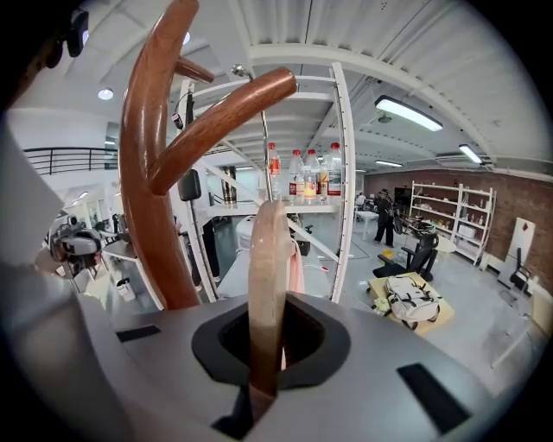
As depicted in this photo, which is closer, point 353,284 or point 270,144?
point 270,144

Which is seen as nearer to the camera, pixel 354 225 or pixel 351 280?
pixel 351 280

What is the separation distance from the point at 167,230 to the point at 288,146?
43.40 inches

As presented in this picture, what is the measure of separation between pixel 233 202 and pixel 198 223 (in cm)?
22.6

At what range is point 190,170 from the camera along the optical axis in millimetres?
371

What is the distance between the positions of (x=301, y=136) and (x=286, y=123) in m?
0.222

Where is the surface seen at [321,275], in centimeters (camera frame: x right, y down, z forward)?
(26.3, 29.7, 71.4)

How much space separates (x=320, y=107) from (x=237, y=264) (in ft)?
3.377

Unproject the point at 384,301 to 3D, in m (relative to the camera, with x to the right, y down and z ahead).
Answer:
(0.806, 0.578, 0.735)

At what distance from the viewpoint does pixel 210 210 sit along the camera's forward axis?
1.548 feet

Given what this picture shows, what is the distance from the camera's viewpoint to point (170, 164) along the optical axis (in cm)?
5.5

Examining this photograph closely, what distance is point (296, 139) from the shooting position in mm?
803

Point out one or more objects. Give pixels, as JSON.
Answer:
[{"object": "hanger", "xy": [267, 294]}]

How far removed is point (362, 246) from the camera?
3.153 metres

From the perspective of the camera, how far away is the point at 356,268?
7.793 ft

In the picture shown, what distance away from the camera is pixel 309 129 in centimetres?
65.6

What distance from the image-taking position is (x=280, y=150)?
1.068 m

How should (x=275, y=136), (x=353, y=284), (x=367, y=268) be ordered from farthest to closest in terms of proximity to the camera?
(x=367, y=268) > (x=353, y=284) > (x=275, y=136)
